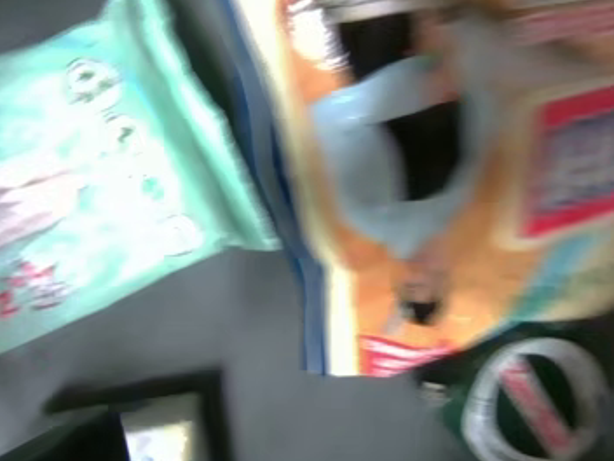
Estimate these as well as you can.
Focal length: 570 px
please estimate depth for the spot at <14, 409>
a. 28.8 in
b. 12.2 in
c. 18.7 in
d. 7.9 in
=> d. 7.9 in
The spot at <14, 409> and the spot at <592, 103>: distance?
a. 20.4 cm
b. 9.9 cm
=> a. 20.4 cm
